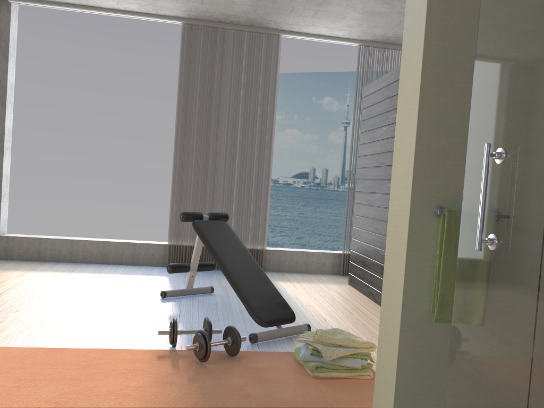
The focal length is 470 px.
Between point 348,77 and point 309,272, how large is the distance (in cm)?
3105

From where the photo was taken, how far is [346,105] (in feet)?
113

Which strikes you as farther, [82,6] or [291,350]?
[82,6]

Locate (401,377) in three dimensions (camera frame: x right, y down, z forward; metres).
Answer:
(0.50, 0.67, 1.81)

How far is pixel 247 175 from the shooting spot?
538 cm

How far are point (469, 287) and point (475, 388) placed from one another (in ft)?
0.94

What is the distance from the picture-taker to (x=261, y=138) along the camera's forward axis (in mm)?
5381

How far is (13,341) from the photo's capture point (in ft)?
8.95

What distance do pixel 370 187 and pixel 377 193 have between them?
20 centimetres

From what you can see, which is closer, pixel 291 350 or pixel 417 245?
pixel 417 245

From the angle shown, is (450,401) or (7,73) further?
(7,73)

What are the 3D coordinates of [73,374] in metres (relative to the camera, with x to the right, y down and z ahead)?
(-0.98, 0.85, 2.33)

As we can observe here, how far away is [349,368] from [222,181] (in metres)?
3.19

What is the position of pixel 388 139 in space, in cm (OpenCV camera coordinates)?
(106, -58, 430)

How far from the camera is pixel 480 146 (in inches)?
55.4

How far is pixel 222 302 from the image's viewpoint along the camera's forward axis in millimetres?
3959

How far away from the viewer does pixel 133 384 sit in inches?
89.3

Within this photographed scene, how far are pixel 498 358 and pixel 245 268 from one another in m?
2.37

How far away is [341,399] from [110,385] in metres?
1.11

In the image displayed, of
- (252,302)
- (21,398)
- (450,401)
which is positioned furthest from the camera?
(252,302)

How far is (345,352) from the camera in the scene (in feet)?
8.24

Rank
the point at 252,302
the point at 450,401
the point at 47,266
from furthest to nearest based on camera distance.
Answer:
the point at 47,266
the point at 252,302
the point at 450,401

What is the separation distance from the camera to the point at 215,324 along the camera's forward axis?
11.0ft
